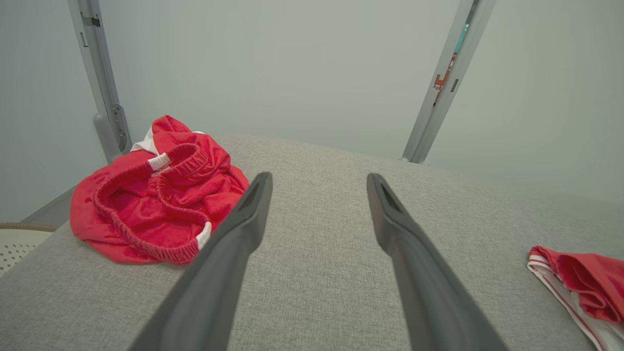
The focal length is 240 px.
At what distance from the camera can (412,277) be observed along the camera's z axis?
0.204 feet

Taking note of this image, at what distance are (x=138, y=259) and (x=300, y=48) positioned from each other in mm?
612

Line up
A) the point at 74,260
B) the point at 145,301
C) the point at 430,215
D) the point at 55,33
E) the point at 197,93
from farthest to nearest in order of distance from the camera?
the point at 197,93, the point at 55,33, the point at 430,215, the point at 74,260, the point at 145,301

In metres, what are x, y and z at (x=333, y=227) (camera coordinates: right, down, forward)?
(0.025, 0.068, 0.268)

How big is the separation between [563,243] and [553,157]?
23.16 inches

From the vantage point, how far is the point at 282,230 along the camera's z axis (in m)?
0.256

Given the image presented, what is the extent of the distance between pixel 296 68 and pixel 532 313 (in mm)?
671

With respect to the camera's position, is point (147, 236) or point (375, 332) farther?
point (147, 236)

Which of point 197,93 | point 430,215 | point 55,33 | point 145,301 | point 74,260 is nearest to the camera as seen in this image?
point 145,301

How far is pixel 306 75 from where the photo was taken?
679 mm

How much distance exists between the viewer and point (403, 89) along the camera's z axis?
666 mm

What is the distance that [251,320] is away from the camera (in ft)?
0.590

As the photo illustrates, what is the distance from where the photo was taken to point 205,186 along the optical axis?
0.827 ft

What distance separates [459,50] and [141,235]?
0.760 m

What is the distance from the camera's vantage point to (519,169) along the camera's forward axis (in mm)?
737

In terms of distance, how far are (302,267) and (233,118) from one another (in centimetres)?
65.2

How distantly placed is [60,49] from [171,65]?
0.824 feet

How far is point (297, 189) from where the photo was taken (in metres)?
0.318

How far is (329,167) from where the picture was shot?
0.383m

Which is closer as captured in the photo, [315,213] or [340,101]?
[315,213]

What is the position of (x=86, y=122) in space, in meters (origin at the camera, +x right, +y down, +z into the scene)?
(-0.636, -0.126, 0.645)

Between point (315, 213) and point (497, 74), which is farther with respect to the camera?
point (497, 74)

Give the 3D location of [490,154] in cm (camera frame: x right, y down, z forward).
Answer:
(55.2, -3.9, 72.5)
